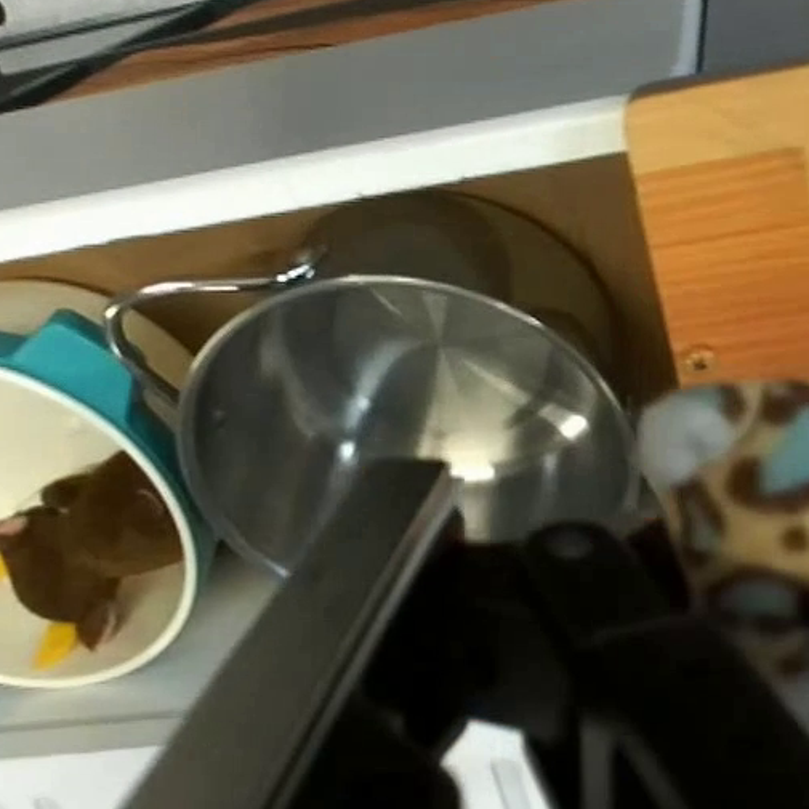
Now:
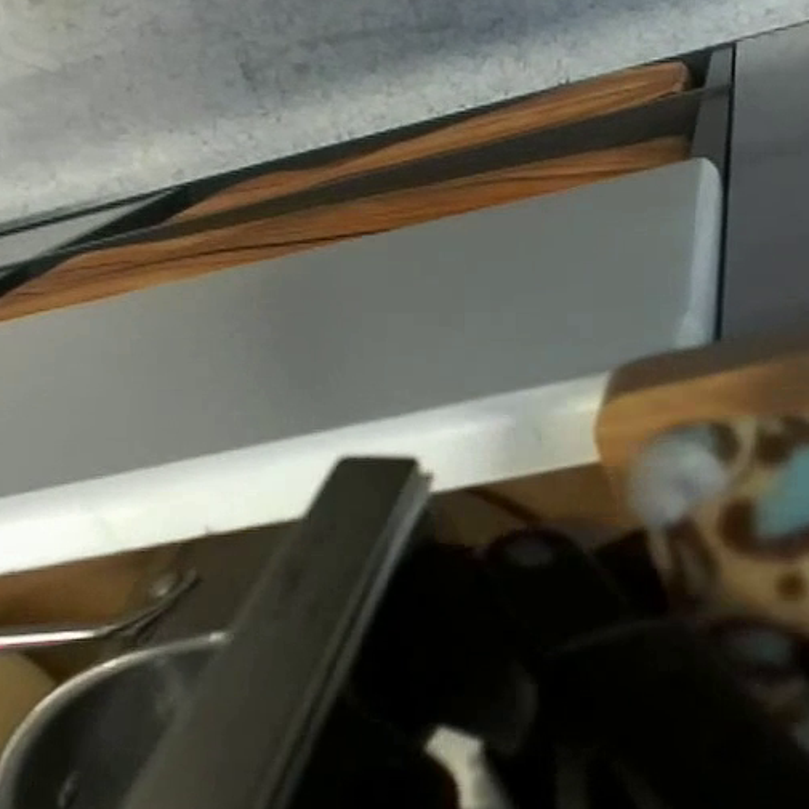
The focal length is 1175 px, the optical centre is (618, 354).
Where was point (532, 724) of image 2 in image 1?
on the gripper
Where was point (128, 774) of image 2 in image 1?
[256, 413]
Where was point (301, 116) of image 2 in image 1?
out of view
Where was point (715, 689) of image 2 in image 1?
on the gripper
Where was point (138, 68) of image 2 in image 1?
out of view
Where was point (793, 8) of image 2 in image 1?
out of view
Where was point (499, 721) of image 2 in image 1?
on the gripper
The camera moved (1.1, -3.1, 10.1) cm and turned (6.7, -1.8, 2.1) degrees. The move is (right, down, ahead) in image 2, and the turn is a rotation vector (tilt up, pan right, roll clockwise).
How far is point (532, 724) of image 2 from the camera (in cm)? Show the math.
Match in image 1: it moves with the camera, so can't triangulate
Depth by eye ≈ 11.9 cm
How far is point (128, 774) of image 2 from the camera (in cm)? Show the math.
Match in image 1: (256, 413)
Lens distortion: small
Without the rotation = (256, 413) rotated by (-6.7, 1.8, -2.1) degrees = (296, 564)
Disparity in y = 564 - 774 = -210 px
Pixels from centre = 564 - 354 = 210 px
Depth = (focal length · move down - pixels from centre · move ahead) / disparity = (1175 · (-3.1) - 210 · 10.1) / (-210) = (-3642.5 - 2121) / (-210) = -5763.5 / (-210) = 27.4 cm
